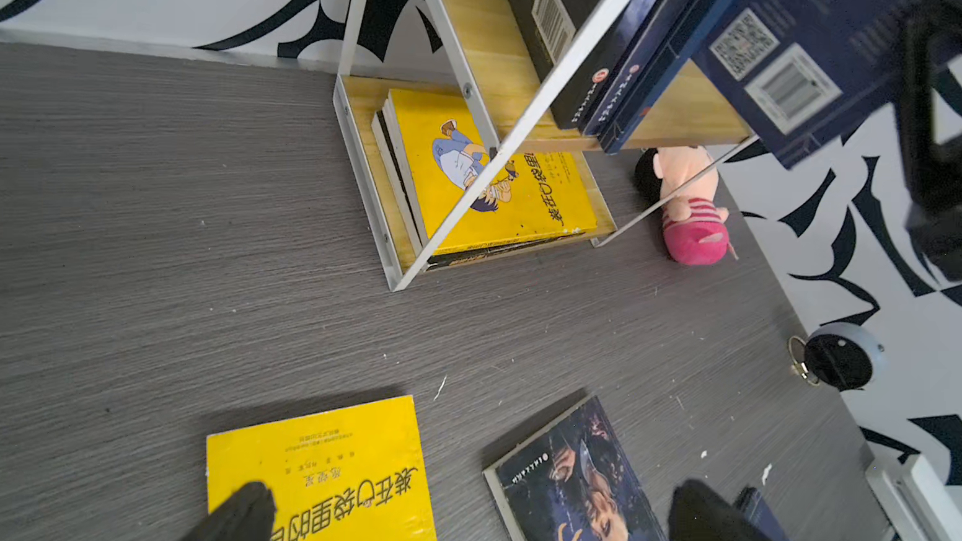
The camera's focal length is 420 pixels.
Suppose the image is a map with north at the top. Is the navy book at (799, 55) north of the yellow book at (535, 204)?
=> yes
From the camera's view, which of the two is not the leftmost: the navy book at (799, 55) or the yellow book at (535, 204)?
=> the navy book
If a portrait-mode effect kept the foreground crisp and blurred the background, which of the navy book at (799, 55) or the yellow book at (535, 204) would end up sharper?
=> the navy book
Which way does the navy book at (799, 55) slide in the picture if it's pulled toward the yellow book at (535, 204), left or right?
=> left
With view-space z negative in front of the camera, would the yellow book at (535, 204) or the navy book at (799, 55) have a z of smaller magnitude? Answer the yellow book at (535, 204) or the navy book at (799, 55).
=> the navy book
